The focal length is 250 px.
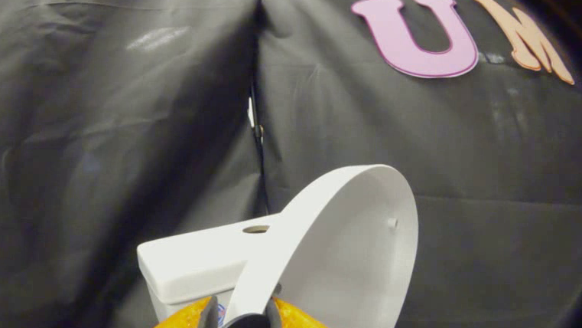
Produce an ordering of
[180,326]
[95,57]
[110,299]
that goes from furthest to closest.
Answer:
[95,57], [110,299], [180,326]

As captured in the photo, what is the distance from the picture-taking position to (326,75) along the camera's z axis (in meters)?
0.614

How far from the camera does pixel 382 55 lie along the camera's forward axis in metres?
0.537

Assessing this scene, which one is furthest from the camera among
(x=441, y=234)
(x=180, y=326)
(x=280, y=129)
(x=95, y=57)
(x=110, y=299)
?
(x=280, y=129)

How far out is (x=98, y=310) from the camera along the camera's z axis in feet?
0.846

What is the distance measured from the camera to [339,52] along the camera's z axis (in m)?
0.592

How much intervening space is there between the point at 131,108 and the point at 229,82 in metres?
0.269

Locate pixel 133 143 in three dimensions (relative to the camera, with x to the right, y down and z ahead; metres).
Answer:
(-0.275, -0.052, 0.384)

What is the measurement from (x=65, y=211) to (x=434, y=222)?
71.6 cm

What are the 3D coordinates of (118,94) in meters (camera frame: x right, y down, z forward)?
(-0.308, -0.165, 0.371)

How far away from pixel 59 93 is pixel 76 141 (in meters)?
0.117

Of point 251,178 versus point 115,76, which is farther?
point 251,178

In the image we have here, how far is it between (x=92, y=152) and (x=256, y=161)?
38.6 cm

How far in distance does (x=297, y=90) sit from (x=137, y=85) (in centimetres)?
39.9

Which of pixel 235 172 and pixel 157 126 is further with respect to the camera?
pixel 235 172

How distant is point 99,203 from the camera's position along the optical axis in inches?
12.48

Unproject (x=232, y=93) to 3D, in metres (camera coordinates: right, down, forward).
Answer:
(-0.139, -0.208, 0.604)

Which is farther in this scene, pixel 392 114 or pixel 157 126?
pixel 392 114

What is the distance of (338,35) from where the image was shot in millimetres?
589

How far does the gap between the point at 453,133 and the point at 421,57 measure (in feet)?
0.693

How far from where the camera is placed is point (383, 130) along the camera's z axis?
1.807 ft

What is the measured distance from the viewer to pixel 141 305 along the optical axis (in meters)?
0.317

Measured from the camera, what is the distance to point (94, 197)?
31.2cm
